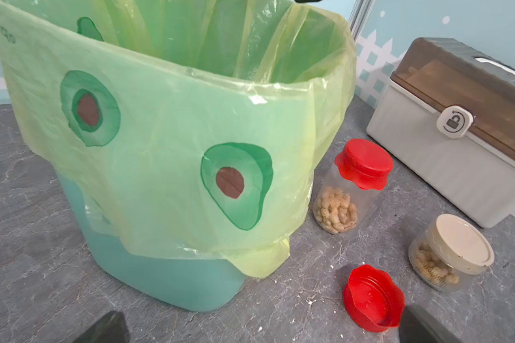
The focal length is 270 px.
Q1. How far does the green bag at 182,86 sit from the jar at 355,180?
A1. 28.5 cm.

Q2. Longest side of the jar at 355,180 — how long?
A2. 13.7 cm.

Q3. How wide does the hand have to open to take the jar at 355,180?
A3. 6.9 cm.

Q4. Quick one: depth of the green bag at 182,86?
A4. 11.4 cm.

